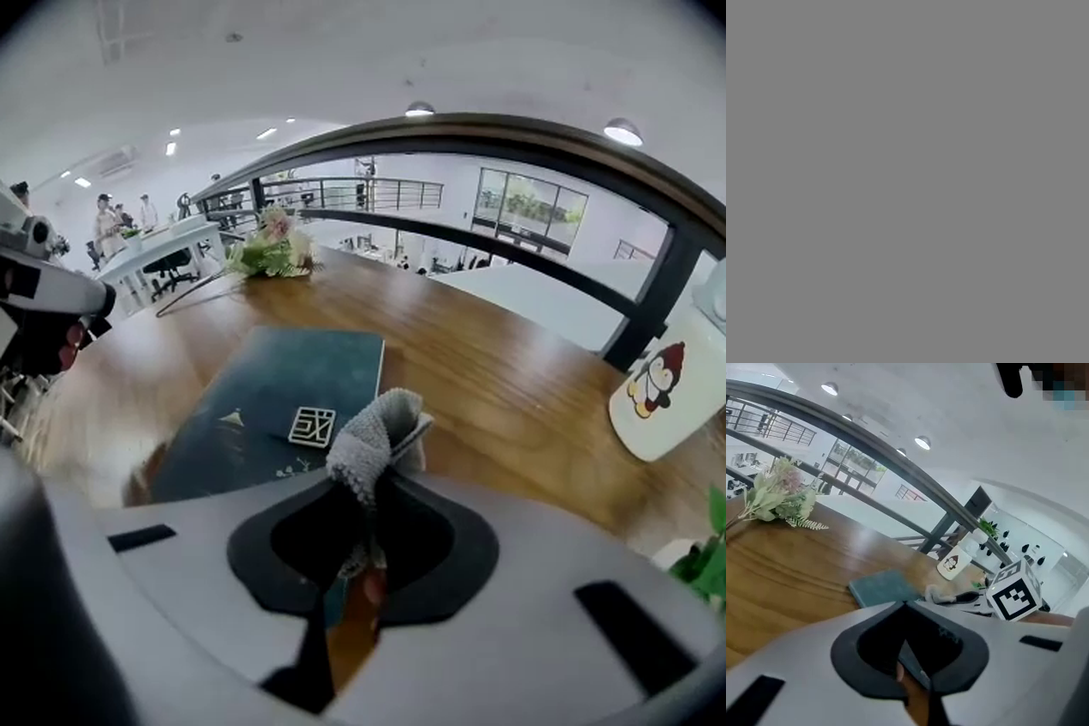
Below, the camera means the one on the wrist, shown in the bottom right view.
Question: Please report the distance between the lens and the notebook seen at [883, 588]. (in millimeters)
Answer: around 238 mm

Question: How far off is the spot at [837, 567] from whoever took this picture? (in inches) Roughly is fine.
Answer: around 9 in

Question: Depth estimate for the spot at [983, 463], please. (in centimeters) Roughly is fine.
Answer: around 248 cm

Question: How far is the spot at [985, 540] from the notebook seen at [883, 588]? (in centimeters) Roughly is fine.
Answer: around 40 cm

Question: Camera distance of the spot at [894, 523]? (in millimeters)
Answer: around 2156 mm

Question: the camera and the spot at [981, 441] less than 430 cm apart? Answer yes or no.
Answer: yes

